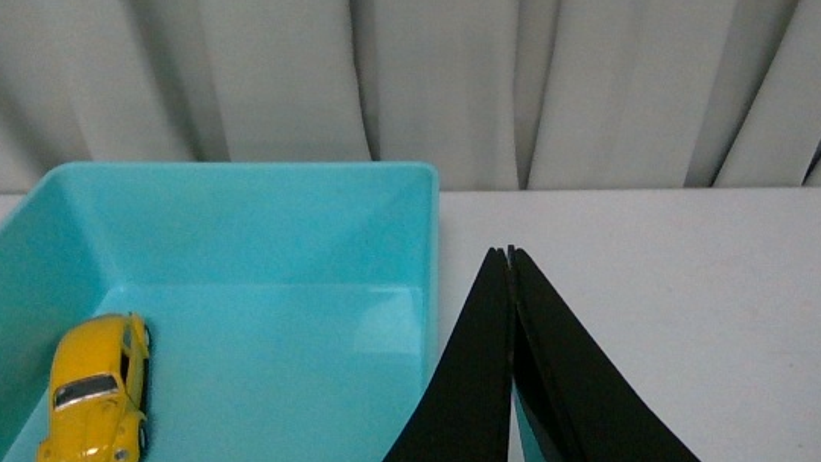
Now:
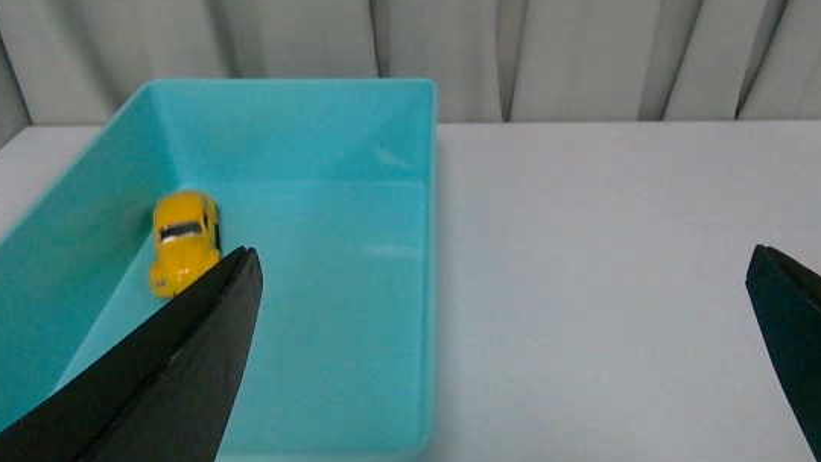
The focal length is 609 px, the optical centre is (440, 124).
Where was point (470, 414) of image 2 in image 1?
out of view
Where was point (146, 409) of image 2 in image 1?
on the gripper
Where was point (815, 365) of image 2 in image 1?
on the gripper
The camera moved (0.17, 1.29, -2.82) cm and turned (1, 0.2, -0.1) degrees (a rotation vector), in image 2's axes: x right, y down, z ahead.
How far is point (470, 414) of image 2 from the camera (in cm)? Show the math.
Same point in image 1: out of view, so can't triangulate
Estimated depth ≈ 35.8 cm
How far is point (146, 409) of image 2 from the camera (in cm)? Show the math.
Same point in image 1: it moves with the camera, so can't triangulate
Estimated depth ≈ 6.9 cm
